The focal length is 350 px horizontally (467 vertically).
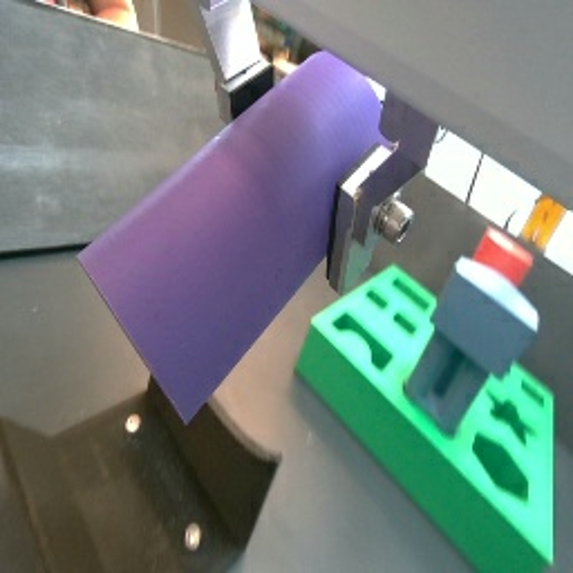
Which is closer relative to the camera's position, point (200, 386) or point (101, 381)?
point (200, 386)

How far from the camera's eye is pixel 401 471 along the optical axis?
311 mm

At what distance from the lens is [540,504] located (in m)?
0.285

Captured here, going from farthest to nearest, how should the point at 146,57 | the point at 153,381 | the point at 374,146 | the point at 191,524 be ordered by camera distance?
the point at 146,57, the point at 153,381, the point at 191,524, the point at 374,146

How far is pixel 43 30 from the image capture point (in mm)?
376

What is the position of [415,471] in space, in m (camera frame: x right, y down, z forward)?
(0.118, 0.121, 0.303)

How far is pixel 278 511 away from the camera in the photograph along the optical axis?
25.9 cm

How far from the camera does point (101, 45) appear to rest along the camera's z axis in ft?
1.378

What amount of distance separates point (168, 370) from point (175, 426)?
165 millimetres

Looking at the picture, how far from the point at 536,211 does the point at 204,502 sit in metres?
0.545

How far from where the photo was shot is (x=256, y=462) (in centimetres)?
20.3

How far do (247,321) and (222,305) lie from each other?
11 mm

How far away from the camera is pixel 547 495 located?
29.6 cm

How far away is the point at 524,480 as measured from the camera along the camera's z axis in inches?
11.97

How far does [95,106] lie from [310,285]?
0.316 meters

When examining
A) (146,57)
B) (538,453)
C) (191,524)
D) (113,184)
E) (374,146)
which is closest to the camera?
(374,146)

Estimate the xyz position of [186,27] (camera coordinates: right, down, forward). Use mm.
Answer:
(-535, -1115, 1990)

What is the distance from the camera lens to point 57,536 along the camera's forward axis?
0.576ft

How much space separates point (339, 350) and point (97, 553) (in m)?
0.221

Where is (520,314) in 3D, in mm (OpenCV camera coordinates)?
(175, 15, 252)

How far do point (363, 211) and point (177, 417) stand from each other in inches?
7.47

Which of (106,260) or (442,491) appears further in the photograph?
(442,491)

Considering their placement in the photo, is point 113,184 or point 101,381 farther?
point 113,184
